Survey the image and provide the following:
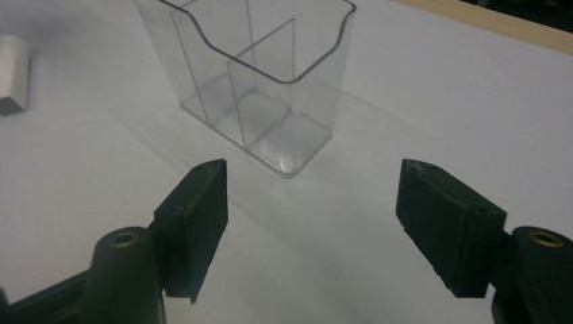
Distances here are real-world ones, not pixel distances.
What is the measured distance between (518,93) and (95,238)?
0.349m

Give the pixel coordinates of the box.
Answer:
(270, 74)

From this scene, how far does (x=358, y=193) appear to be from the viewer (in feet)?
0.665

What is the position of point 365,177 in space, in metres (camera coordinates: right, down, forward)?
(0.057, 0.011, 0.210)

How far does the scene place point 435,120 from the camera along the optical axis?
0.785 feet

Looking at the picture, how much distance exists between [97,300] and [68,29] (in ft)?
1.319

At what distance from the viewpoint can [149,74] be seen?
283mm

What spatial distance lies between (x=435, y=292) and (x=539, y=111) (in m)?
0.188

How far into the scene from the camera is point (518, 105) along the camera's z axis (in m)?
0.246

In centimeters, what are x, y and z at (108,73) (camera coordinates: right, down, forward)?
(-17.4, -8.6, 28.6)

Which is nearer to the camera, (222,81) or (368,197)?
(222,81)

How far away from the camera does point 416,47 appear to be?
11.70 inches

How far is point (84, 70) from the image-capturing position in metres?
0.289

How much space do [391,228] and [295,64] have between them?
0.129 m

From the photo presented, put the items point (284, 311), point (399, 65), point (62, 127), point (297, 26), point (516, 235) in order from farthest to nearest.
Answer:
point (399, 65)
point (62, 127)
point (297, 26)
point (284, 311)
point (516, 235)

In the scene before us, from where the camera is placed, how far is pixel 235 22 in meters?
0.222

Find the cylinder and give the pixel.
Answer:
(14, 74)

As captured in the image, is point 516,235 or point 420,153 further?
point 420,153

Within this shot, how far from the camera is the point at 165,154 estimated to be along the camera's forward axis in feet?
0.740
